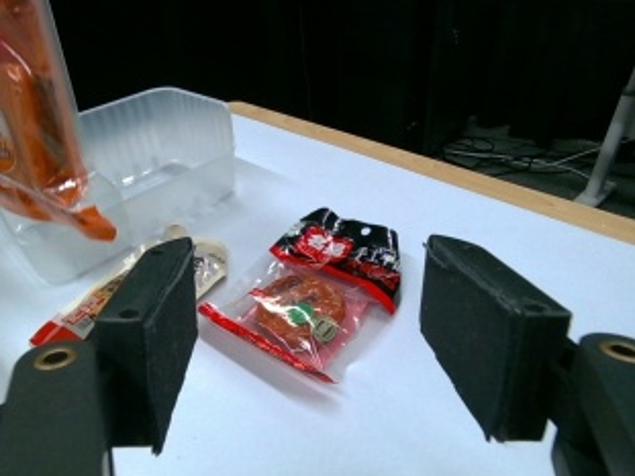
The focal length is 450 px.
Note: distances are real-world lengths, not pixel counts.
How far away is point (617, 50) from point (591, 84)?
0.480 ft

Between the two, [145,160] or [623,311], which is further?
[145,160]

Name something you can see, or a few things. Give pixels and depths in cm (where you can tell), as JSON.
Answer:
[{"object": "translucent rectangular plastic container", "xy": [150, 164], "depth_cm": 51.8}, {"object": "narrow red-and-cream sachet", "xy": [90, 307]}]

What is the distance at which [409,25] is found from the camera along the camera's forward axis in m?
1.540

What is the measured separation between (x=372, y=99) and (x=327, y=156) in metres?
1.296

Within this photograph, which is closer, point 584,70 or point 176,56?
point 176,56

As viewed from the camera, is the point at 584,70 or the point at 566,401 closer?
the point at 566,401

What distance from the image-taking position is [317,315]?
0.980 ft

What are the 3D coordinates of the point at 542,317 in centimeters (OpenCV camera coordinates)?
(3.3, 1.2, 7.0)

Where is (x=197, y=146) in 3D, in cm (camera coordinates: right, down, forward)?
(-13.9, -10.6, 49.8)

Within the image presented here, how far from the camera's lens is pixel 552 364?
7.2 cm

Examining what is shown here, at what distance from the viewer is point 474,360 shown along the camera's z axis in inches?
3.26

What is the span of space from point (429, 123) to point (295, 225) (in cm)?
151.2

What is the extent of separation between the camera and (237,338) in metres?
0.312

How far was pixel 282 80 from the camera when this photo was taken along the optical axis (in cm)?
163.2

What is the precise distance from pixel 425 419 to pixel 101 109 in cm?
42.6

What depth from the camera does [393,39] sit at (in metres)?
1.591

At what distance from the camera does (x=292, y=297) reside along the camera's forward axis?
0.312 meters
